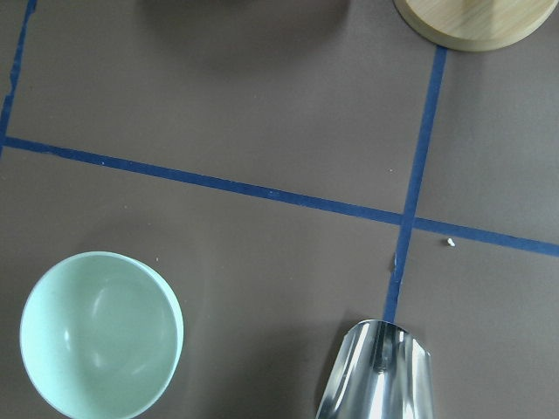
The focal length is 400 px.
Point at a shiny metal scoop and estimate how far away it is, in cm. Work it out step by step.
Location: (379, 380)
Endpoints: (332, 369), (430, 369)
Size in the image = 430 - 332 = 98 px
Actual size: about 8.3 cm
Distance = focal length * actual size / size in the image = 400 * 8.3 / 98 = 33.9 cm
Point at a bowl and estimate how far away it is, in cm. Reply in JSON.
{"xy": [101, 329], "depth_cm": 36.8}
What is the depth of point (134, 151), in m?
0.383
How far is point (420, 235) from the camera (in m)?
0.352
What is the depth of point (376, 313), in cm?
35.2
